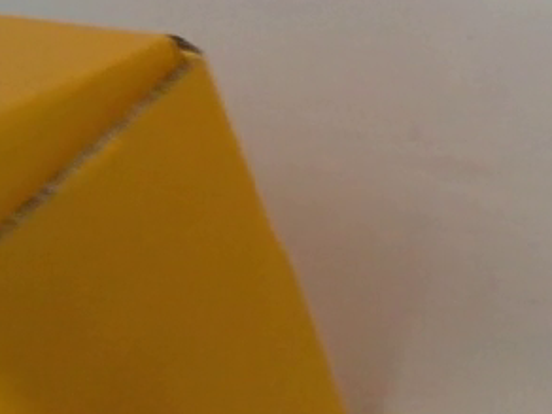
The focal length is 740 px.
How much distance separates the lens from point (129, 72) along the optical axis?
0.078 m

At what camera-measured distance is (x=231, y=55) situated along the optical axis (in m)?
0.191

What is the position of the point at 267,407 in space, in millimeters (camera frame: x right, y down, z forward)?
(-1, 29, 109)

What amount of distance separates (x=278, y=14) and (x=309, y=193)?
1.89 inches

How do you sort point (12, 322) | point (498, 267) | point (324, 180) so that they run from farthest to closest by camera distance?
1. point (324, 180)
2. point (498, 267)
3. point (12, 322)

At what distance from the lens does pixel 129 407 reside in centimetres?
8.7

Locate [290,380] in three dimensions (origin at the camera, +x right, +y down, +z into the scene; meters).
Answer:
(0.002, 0.026, 0.112)

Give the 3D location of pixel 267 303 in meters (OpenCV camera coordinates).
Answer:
(-0.001, 0.013, 0.103)

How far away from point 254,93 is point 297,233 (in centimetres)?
3.9

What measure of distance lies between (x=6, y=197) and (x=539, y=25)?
0.372 ft

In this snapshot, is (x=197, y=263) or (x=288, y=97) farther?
(x=288, y=97)

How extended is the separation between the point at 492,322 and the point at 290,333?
4.9cm

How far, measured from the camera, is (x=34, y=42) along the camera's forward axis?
3.36 inches

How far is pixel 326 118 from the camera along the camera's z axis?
0.559 ft

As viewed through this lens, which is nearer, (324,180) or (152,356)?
(152,356)

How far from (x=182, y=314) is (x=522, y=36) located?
0.316ft

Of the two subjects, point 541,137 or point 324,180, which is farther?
point 324,180

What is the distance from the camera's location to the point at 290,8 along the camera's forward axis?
183 mm

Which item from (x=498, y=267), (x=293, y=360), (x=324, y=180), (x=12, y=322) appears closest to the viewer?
(x=12, y=322)

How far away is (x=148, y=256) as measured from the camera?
8.4 centimetres

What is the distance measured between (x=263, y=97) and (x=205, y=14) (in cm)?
3.3

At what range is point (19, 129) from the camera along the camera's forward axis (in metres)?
0.070

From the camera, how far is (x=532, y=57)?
14.5 centimetres
